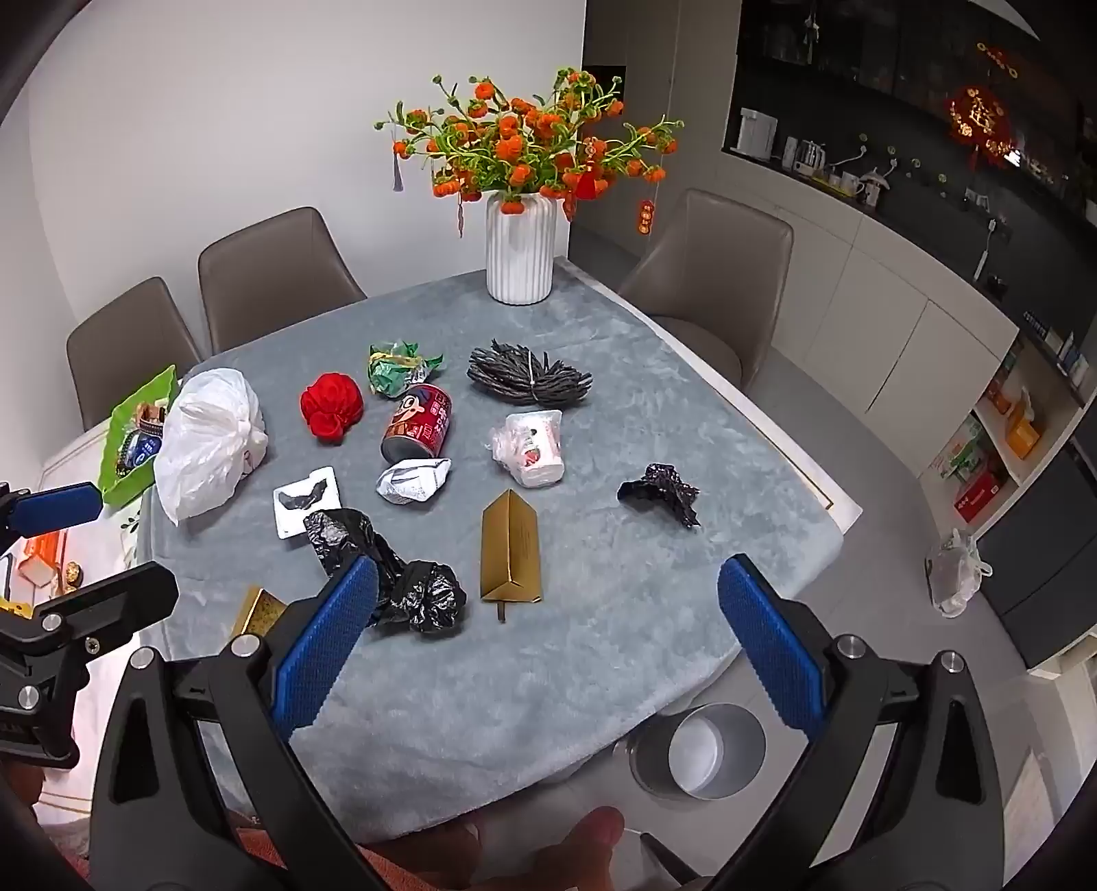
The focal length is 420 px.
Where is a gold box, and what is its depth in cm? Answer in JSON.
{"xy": [508, 552], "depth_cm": 35.4}
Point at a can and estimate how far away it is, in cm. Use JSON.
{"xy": [417, 428], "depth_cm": 43.7}
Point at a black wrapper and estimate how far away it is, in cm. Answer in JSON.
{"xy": [660, 484], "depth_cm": 43.5}
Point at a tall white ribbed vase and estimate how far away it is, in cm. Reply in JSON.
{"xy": [520, 239], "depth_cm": 62.2}
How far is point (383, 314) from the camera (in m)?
0.69
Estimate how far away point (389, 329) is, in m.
0.66
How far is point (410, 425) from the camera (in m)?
0.44
